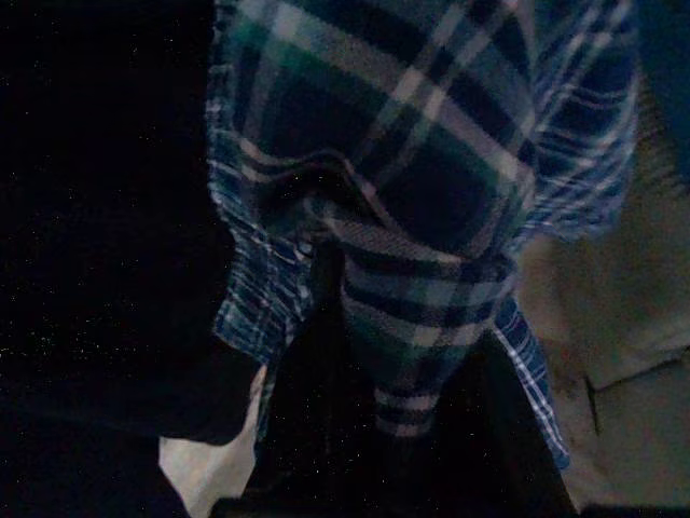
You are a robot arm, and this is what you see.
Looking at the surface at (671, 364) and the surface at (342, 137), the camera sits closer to the surface at (342, 137).
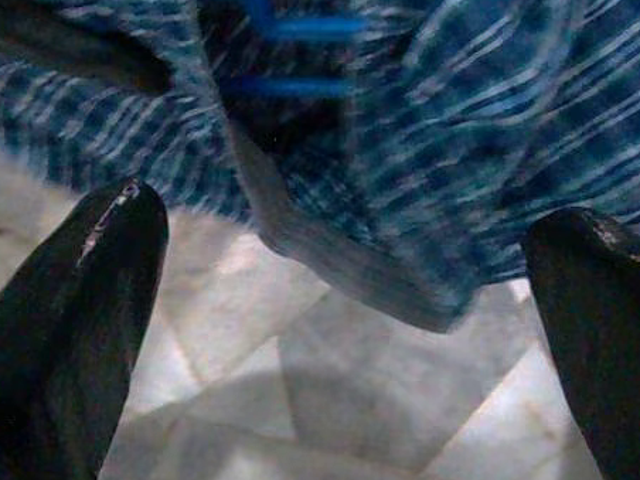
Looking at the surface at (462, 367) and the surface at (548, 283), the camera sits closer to the surface at (548, 283).
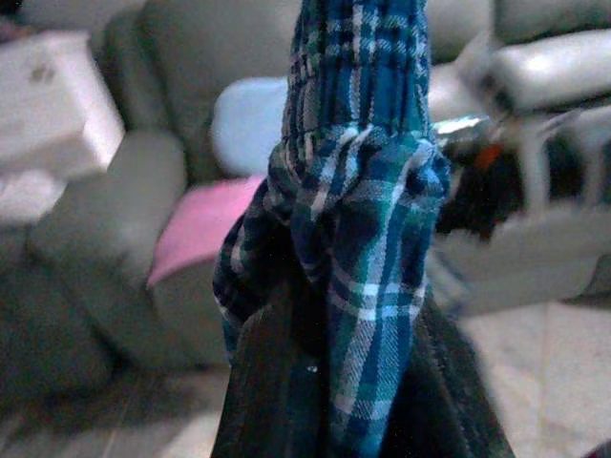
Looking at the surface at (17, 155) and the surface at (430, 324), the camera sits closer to the surface at (430, 324).
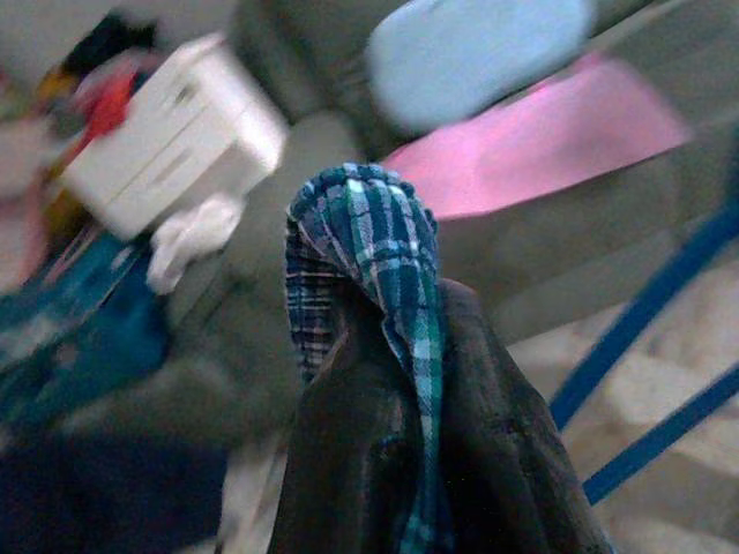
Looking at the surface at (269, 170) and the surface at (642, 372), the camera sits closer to the surface at (642, 372).
